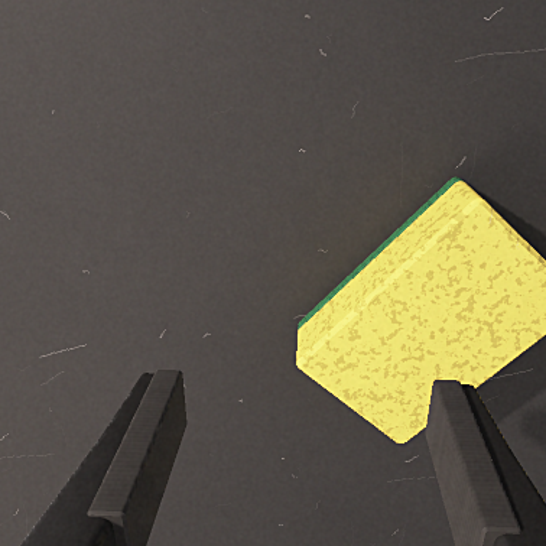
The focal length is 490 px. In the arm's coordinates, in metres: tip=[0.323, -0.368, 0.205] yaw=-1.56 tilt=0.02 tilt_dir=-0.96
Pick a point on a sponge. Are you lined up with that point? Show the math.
Sponge: at (432, 311)
Spot straight below the gripper: (308, 230)
Gap right in the picture ≈ 0.053 m
Gap up in the picture ≈ -0.021 m
Picture right, in the arm's axes = (cos(yaw), sin(yaw)) = (cos(-1.56), sin(-1.56)) = (0.011, -1.000)
Picture up, in the arm's axes = (-sin(yaw), cos(yaw)) = (1.000, 0.011)
Move = gap right × picture right + gap up × picture up = 0.053 × (0.011, -1.000) + (-0.021) × (1.000, 0.011) = (-0.020, -0.053) m
Target = tip + move = (0.323, -0.368) + (-0.020, -0.053) = (0.303, -0.421) m
Distance to move = √((-0.020)² + (-0.053)²) = 0.057 m
Lined up (within 0.02 m)? 0.057 ≥ 0.02, so no
